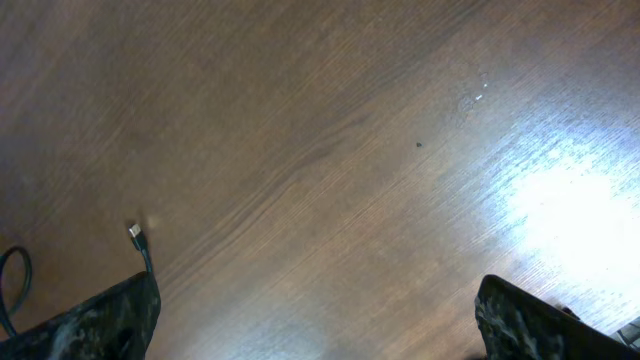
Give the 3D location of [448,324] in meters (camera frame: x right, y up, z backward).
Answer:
(0.158, -0.175, -0.387)

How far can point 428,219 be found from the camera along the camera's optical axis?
35.9cm

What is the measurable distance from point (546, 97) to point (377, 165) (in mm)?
180

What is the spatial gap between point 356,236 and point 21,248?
0.417 meters

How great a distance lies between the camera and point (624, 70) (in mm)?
312

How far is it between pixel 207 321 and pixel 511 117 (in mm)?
422

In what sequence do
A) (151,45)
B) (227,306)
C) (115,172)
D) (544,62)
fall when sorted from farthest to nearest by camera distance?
1. (227,306)
2. (115,172)
3. (151,45)
4. (544,62)

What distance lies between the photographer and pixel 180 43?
0.334 m

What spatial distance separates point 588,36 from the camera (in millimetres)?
307

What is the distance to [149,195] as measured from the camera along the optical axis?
0.375m

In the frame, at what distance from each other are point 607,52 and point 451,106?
0.151 m

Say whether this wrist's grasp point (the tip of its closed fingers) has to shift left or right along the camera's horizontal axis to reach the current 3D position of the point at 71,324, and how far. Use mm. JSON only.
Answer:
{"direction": "left", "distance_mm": 49}

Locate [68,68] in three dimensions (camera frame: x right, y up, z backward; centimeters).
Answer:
(-27.0, 12.0, -34.8)

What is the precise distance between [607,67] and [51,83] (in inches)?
22.65

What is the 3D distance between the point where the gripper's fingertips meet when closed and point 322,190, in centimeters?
26.6

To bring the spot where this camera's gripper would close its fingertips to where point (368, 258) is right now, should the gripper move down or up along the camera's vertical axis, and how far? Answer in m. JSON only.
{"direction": "down", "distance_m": 0.057}

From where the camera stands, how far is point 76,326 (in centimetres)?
6.4

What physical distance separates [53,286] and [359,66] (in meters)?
0.464

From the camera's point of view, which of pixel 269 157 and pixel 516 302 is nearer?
pixel 516 302

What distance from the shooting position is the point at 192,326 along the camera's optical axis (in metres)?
0.411

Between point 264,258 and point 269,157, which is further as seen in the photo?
point 264,258

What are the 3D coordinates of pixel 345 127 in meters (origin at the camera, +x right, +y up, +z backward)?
(0.030, 0.054, -0.342)

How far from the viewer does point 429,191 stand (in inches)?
13.85

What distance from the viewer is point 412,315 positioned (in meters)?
0.387

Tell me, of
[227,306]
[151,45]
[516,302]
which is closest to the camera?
[516,302]

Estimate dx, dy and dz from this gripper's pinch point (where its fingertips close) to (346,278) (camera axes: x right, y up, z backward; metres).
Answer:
(0.035, -0.082, -0.287)

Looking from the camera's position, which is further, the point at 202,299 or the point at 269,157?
the point at 202,299
